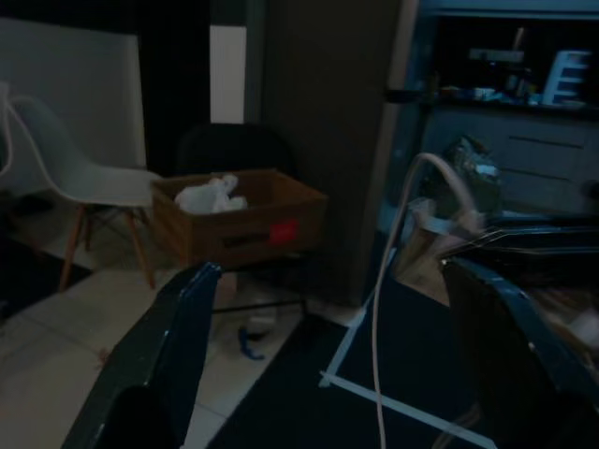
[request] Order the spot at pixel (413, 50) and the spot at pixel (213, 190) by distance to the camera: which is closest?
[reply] The spot at pixel (213, 190)
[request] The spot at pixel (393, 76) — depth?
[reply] 115.7cm
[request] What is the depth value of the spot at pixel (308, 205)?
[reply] 103.4cm
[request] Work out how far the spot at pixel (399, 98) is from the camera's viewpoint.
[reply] 116.4cm
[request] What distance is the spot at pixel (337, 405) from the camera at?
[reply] 103.9cm
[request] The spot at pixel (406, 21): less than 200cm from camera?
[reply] Yes
